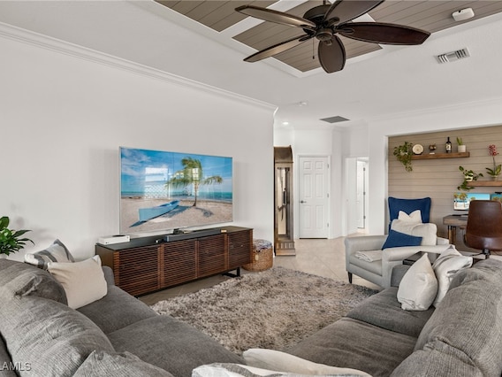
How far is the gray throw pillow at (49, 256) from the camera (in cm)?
220.1
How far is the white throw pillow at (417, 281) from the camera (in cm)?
205.3
